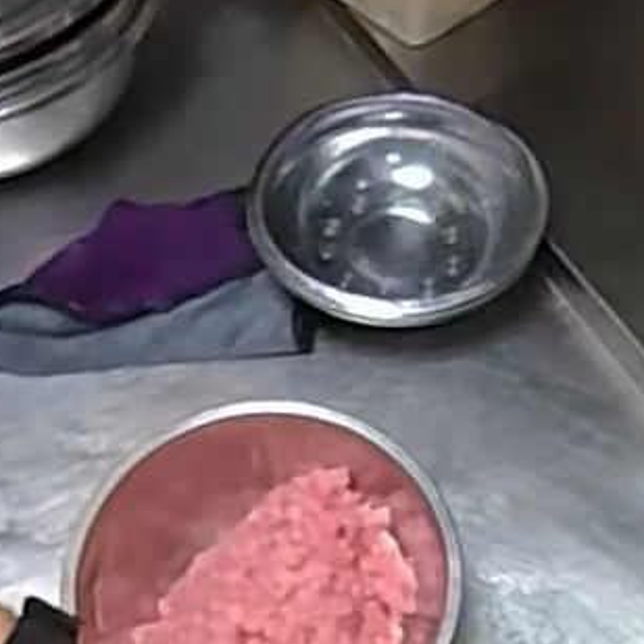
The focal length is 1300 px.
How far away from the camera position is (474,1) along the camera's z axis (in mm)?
902

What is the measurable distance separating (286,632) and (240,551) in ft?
0.16

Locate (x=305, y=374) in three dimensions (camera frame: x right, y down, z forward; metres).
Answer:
(-0.010, 0.032, 0.793)

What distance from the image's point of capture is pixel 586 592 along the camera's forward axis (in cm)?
71.0

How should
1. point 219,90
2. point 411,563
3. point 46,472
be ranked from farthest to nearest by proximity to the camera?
point 219,90, point 46,472, point 411,563

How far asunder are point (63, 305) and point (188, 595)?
21.3cm

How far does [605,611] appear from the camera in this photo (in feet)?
2.31

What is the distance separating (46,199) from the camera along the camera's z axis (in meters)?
0.88

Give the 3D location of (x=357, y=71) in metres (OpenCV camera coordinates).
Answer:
(0.026, -0.181, 0.943)

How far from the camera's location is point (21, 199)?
0.88 meters

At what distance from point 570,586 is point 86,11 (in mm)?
437

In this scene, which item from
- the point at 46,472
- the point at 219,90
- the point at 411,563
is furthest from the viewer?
the point at 219,90

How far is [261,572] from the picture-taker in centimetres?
66.4

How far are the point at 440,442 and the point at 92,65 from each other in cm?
30.8

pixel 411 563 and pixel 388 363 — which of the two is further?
pixel 388 363

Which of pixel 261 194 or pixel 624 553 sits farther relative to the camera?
pixel 261 194

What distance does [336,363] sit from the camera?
2.621 feet

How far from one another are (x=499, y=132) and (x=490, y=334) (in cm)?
12.6

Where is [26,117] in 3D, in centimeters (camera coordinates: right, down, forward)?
(-18.5, -12.8, 81.8)

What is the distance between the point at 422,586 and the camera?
692 millimetres

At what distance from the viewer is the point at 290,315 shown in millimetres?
797

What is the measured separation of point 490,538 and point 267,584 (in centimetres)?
13.9

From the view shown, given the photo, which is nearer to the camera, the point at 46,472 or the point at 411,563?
the point at 411,563
